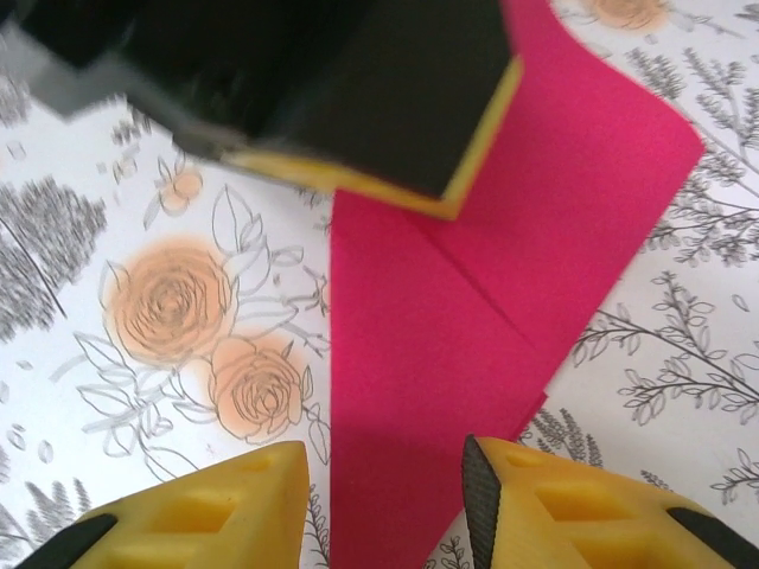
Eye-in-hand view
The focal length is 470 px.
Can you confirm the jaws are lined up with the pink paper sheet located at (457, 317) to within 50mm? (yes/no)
yes

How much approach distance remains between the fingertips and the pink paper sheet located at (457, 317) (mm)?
around 49mm

